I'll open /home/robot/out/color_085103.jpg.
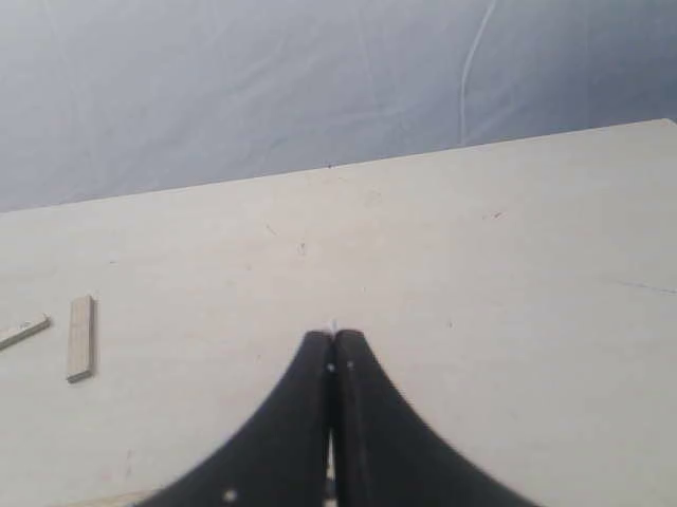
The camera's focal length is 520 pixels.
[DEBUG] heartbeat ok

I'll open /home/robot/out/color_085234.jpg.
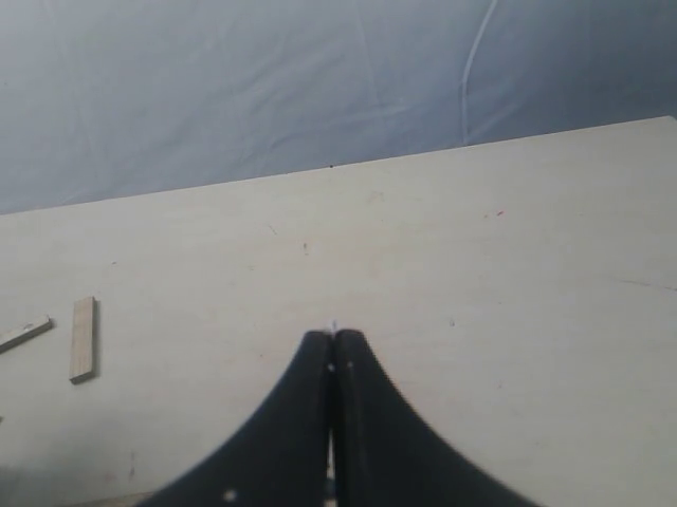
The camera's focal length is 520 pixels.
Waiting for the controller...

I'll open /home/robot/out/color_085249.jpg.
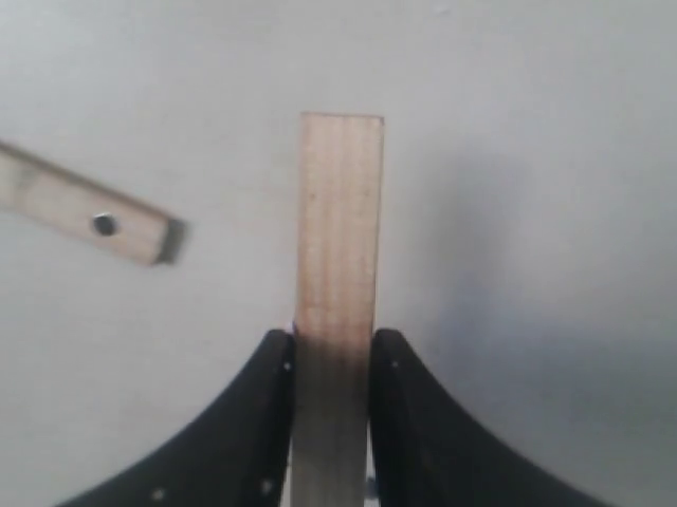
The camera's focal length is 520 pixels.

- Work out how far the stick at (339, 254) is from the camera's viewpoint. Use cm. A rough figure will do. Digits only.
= 10
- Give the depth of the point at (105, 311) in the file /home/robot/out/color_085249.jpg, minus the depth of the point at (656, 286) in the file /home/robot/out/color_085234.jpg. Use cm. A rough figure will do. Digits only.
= -23
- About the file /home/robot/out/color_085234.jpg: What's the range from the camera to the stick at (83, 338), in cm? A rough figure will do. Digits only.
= 46
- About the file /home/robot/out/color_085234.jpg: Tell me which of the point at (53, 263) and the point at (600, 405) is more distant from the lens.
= point at (53, 263)
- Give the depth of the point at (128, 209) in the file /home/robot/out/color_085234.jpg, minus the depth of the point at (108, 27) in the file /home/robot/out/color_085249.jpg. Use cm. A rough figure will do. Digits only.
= 53
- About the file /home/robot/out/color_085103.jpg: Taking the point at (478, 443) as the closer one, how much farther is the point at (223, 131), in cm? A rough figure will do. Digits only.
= 55
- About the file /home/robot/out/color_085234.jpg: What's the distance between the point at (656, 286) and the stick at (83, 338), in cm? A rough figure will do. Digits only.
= 48
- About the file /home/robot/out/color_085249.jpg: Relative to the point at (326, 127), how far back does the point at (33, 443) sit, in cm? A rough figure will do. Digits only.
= 9
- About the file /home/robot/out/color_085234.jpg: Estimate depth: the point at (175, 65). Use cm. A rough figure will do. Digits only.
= 82
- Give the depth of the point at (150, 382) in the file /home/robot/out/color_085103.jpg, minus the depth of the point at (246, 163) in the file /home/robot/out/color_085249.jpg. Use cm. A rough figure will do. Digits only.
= 24
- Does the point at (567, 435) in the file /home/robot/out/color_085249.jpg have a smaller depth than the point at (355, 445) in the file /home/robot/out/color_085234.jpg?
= No
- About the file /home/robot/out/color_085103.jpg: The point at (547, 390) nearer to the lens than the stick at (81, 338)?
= Yes
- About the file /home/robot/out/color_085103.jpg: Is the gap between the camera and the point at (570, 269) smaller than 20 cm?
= No
